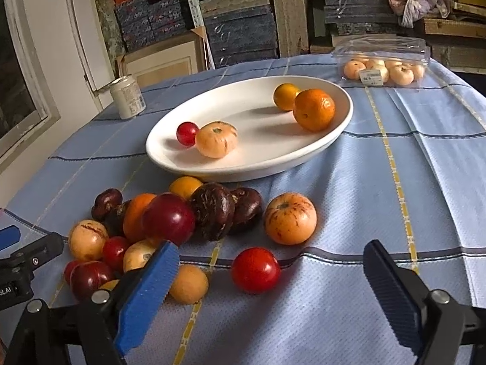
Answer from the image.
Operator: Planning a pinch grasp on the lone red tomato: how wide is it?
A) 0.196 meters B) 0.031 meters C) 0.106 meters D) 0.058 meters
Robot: B
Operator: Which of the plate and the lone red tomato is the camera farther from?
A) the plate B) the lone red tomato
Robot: A
